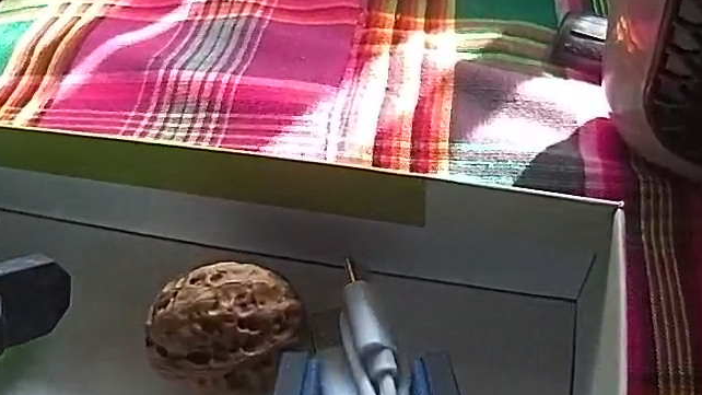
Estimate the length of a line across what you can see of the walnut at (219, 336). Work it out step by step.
Physical size: about 2.6 cm
Endpoints: (197, 388), (250, 264)
Size in the image = sqrt((250 - 197)^2 + (388 - 264)^2) = 135 px
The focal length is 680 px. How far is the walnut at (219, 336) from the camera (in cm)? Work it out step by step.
Depth = focal length * physical size / size in the image = 680 * 2.6 / 135 = 13.1 cm
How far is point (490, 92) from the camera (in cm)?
19.5
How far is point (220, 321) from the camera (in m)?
0.123
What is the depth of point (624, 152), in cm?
17.8
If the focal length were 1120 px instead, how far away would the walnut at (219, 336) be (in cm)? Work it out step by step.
Depth = focal length * physical size / size in the image = 1120 * 2.6 / 135 = 21.6 cm
